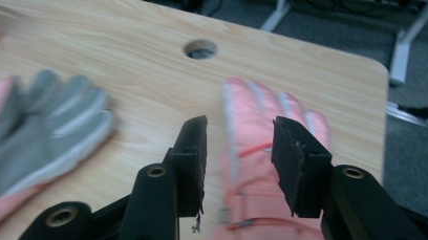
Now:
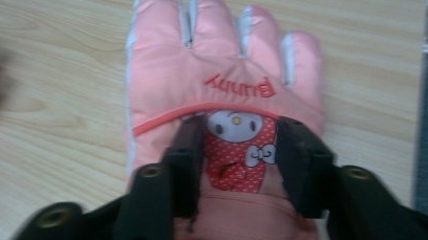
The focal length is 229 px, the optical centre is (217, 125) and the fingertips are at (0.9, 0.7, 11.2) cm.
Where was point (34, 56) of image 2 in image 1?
[133, 104]
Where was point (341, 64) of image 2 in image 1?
[338, 132]
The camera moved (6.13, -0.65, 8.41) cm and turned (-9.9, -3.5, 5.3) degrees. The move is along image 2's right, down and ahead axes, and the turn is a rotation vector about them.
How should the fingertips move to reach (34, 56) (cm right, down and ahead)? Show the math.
Same point in image 1: (133, 104)
Lens distortion: small
Without the rotation = (133, 104) rotated by (9.9, 3.5, -5.3) degrees = (143, 71)
Shift in x = 143 - 34 = 109 px
Pixels from centre = 143 - 217 = -74 px
Depth = (focal length * move right - pixels from centre * move ahead) / shift = (229 * 6.13 - (-74) * 8.41) / 109 = (1403.77 - (-622.34)) / 109 = 2026.11 / 109 = 18.6 cm
Right of the camera ~ -15.1 cm
Down from the camera ~ -5.7 cm
From the fingertips = (right, down, depth) - fingertips = (-15.1, -5.7, 18.6) - (0.9, 0.7, 11.2) = (-16.0, -6.4, 7.4) cm
If I closed now, would that point be between the fingertips? no
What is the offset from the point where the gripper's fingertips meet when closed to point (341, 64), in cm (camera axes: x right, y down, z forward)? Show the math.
Same point in image 1: (338, 132)
Lens distortion: small
Without the rotation = (338, 132) rotated by (9.9, 3.5, -5.3) degrees = (357, 79)
Shift in x = 357 - 341 = 16 px
Pixels from centre = 357 - 217 = 140 px
Depth = (focal length * move right - pixels from centre * move ahead) / shift = (229 * 6.13 - 140 * 8.41) / 16 = (1403.77 - 1177.4) / 16 = 226.37 / 16 = 14.1 cm
Right of the camera = (x - centre x) * depth / focal length = (341 - 217) * 14.1 / 229 = 7.6 cm
Down from the camera = (y - centre y) * depth / focal length = (64 - 125) * 14.1 / 229 = -3.8 cm
From the fingertips = (right, down, depth) - fingertips = (7.6, -3.8, 14.1) - (0.9, 0.7, 11.2) = (6.7, -4.5, 2.9) cm
If I closed now, would that point be between the fingertips? no
